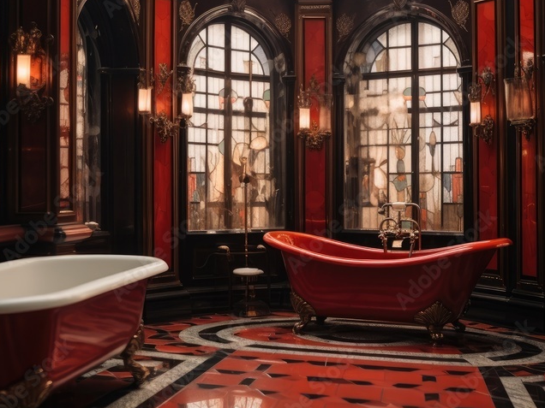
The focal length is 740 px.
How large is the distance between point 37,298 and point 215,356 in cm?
229

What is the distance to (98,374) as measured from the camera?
458 cm

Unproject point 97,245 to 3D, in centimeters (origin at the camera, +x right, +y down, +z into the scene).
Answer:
(-156, 37, 651)

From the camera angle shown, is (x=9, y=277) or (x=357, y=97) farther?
(x=357, y=97)

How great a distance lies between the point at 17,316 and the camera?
9.81ft

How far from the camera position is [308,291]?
609 centimetres

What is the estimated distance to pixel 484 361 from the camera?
5055 millimetres

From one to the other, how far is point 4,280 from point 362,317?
290 centimetres

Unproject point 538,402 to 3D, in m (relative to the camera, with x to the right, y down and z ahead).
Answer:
(1.42, 1.06, 4.00)

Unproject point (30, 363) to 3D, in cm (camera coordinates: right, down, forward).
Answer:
(-103, 68, 311)

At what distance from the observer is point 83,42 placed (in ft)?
21.4

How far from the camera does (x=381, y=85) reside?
8.01 m

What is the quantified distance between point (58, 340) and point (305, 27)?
17.6 ft

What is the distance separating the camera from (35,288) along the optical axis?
14.6ft

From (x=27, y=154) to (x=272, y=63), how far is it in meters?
3.68

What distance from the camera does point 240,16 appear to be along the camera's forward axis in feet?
25.1

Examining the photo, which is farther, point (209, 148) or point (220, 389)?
point (209, 148)

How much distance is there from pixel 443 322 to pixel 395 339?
0.41 m

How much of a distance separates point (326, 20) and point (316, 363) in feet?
13.8

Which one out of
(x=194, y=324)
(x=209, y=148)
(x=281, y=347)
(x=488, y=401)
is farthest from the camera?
(x=209, y=148)

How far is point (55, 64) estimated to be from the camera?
4.88m

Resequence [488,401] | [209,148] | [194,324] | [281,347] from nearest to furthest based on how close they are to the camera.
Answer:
[488,401] < [281,347] < [194,324] < [209,148]

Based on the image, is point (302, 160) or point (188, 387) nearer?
point (188, 387)
